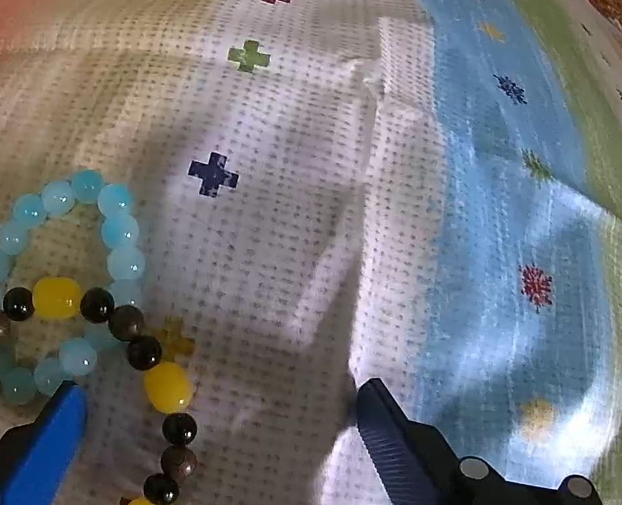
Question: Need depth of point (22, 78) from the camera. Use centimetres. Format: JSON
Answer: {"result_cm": 13.1}

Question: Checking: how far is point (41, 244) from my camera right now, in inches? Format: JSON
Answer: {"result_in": 4.3}

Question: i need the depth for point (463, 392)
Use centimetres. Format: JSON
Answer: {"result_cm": 12.8}

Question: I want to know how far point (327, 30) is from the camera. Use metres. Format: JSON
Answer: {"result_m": 0.171}

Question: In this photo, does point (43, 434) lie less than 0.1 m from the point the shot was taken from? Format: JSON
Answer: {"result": true}

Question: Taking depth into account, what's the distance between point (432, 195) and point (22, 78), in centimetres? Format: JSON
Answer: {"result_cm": 17.7}

